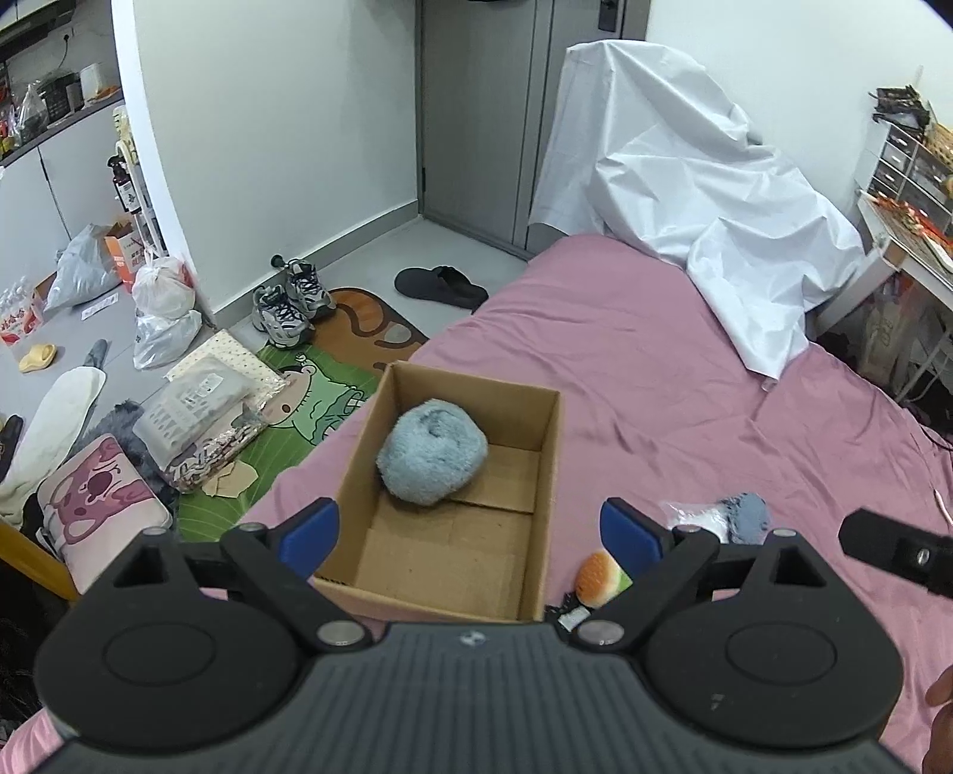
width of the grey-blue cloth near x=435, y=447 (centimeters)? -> 9.2 centimeters or so.
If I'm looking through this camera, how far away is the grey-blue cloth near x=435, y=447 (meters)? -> Roughly 0.348 meters.
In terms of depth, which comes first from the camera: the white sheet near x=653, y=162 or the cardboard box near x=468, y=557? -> It looks like the cardboard box is nearer.
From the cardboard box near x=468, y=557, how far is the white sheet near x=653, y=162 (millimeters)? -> They're about 715 millimeters apart.
